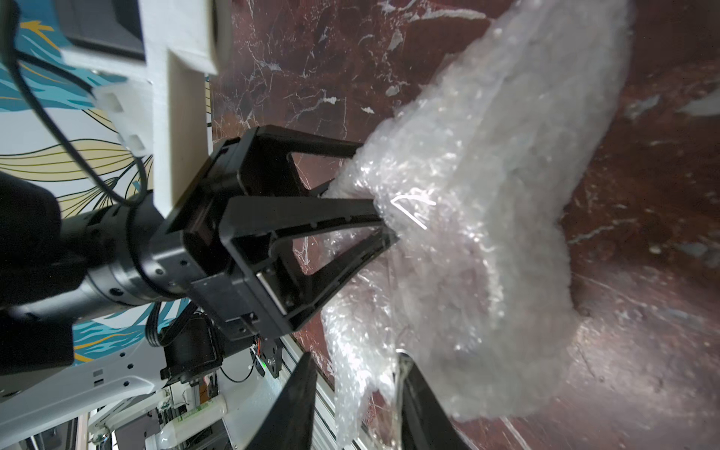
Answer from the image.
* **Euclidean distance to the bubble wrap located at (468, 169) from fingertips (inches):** 3.0
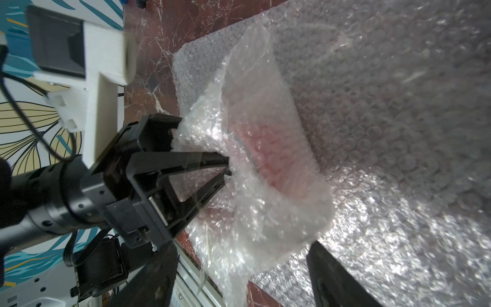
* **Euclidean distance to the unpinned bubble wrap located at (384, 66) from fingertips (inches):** 6.1
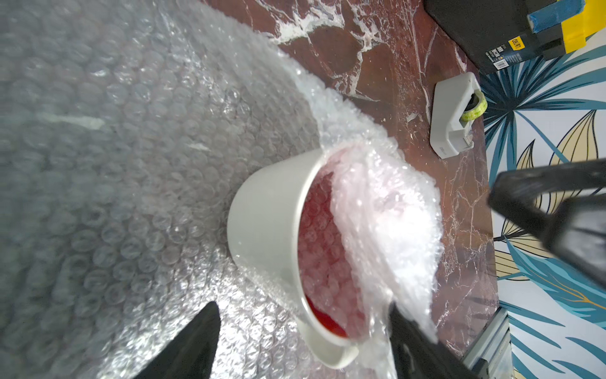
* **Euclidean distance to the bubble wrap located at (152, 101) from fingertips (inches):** 5.2
